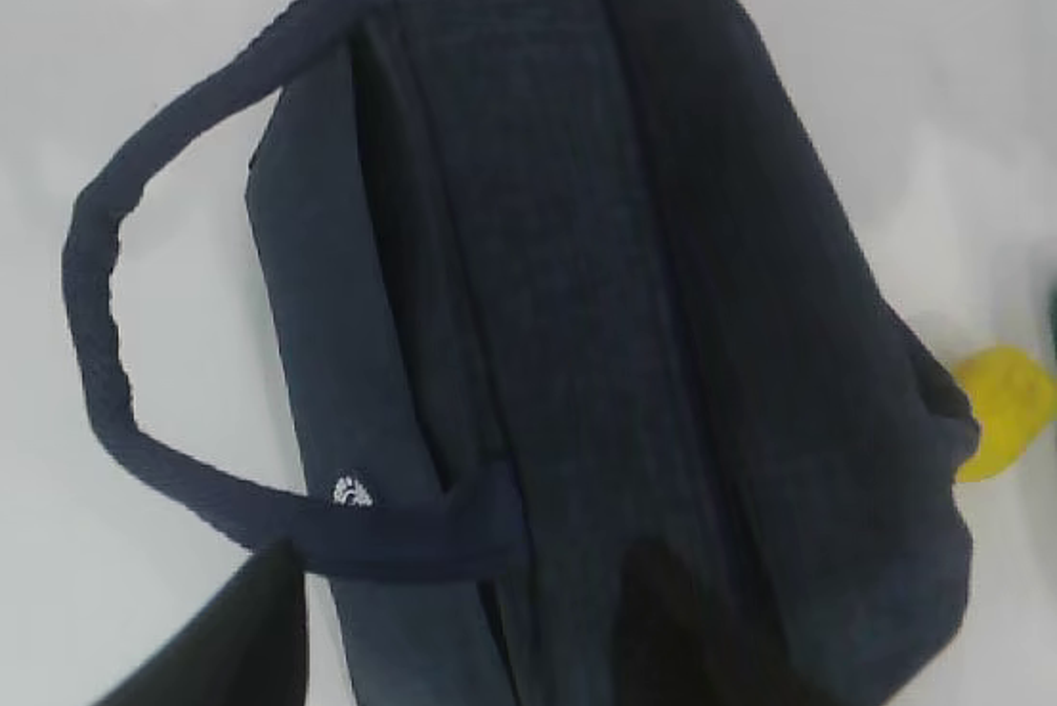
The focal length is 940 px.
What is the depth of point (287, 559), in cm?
10.9
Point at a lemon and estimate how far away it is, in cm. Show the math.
Pixel: (1006, 410)
Edge pixels: (1001, 345), (1009, 467)
Span in pixels = sqrt((1009 - 1001)**2 + (467 - 345)**2) = 122 px
True span ~ 5.4 cm
Distance from the camera = focal length * true span / span in pixels = 940 * 5.4 / 122 = 41.6 cm
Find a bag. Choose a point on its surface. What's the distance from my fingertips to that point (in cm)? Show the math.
Where the fingertips would meet: at (466, 636), depth ~ 12.0 cm
Bag: at (597, 276), depth ~ 19.0 cm
Ahead = object depth - fingertip depth = 19.0 - 12.0 = 7.0 cm
Right of the fingertips ~ 2.8 cm
Down from the fingertips ~ -5.2 cm
Total distance = sqrt(ahead**2 + right**2 + down**2) = sqrt(7.0**2 + 2.8**2 + (-5.2)**2) = 9.2 cm
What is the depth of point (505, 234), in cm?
18.6
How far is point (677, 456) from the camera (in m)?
0.191
